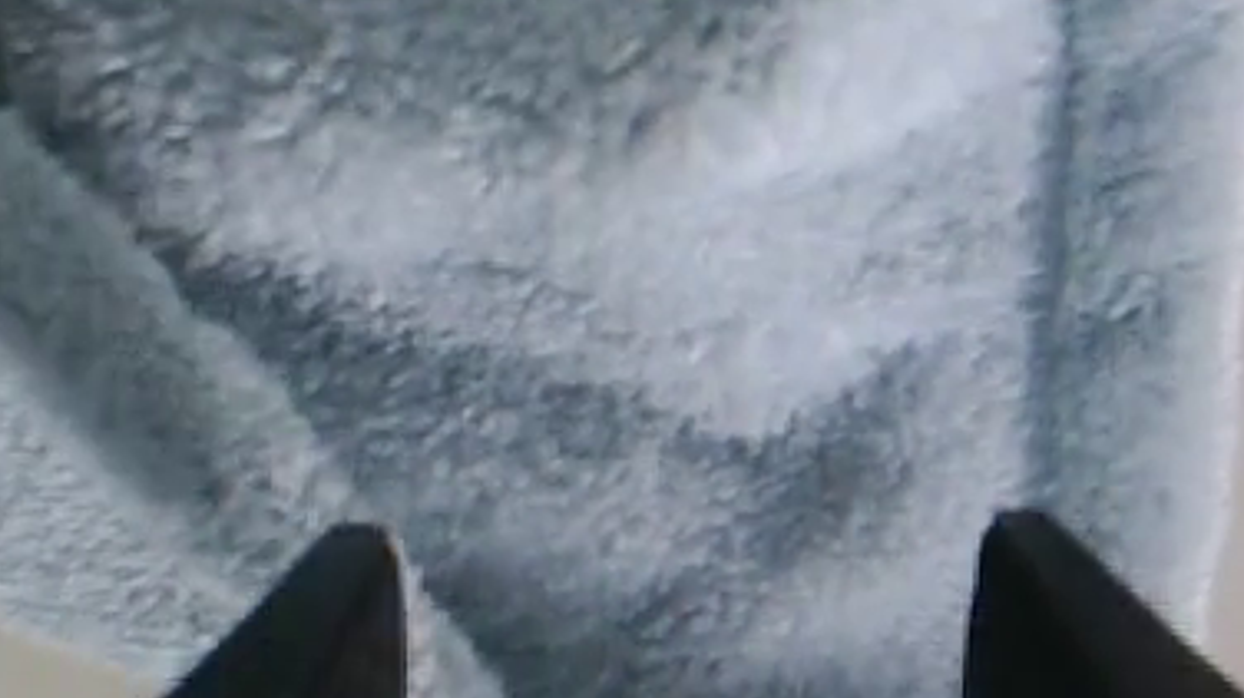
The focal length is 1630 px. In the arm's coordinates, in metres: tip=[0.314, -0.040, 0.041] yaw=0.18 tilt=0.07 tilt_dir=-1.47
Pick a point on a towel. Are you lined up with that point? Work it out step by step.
Towel: at (521, 24)
Going straight down, the gripper lands at: (682, 352)
Gap right in the image ≈ -0.015 m
Gap up in the image ≈ 0.035 m
Image right, in the arm's axes = (cos(yaw), sin(yaw)) = (cos(0.18), sin(0.18)) = (0.984, 0.179)
Image up, in the arm's axes = (-sin(yaw), cos(yaw)) = (-0.179, 0.984)
Move = gap right × image right + gap up × image up = -0.015 × (0.984, 0.179) + 0.035 × (-0.179, 0.984) = (-0.021, 0.032) m
Goal = tip + move = (0.314, -0.040) + (-0.021, 0.032) = (0.293, -0.008) m
Length of the move = √((-0.021)² + 0.032²) = 0.038 m
Lined up (within 0.02 m)? 0.038 ≥ 0.02, so no
